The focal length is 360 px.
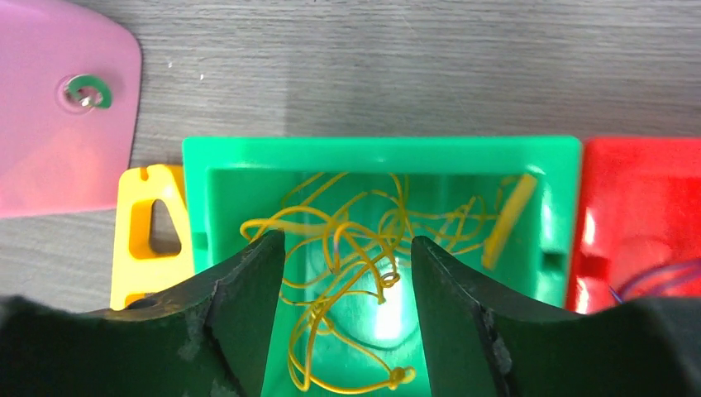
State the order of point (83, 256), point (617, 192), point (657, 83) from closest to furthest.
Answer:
point (617, 192), point (657, 83), point (83, 256)

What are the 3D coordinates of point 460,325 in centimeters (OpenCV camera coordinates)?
(2.5, 3.0, 8.4)

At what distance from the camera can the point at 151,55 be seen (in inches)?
7.87

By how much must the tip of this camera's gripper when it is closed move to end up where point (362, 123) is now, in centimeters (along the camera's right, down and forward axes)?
(0.8, -5.6, 3.3)

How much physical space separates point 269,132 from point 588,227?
153 mm

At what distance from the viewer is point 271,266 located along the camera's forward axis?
0.432 feet

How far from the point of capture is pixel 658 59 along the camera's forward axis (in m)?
0.153

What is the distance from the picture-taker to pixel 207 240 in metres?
0.123

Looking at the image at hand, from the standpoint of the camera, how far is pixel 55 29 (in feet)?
0.525

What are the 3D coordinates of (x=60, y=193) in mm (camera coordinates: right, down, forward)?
(-151, -3, 182)

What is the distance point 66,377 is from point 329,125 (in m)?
0.158

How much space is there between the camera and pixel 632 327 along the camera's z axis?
0.038 metres

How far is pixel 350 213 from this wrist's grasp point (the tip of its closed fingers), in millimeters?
36

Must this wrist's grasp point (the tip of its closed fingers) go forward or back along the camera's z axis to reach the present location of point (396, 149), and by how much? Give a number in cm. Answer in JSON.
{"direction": "back", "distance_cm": 4.6}

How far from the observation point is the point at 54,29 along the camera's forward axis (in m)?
0.160

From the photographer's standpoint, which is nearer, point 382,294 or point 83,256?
point 382,294

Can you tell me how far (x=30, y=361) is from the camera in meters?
0.037

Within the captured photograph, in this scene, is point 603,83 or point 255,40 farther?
point 255,40

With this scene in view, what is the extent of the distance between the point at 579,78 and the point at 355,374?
0.189 meters

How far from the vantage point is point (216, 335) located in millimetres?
79

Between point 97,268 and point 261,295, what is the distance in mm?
184

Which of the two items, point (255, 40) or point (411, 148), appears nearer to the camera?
point (411, 148)

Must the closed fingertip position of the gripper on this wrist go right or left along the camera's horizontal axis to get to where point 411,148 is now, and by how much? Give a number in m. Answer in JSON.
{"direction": "right", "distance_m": 0.020}

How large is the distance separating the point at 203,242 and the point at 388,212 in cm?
9.1

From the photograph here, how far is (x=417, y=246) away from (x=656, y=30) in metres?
0.139

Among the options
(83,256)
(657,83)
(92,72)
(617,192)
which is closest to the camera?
(617,192)

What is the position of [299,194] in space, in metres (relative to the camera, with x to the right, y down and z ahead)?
(-0.026, -0.002, 0.177)
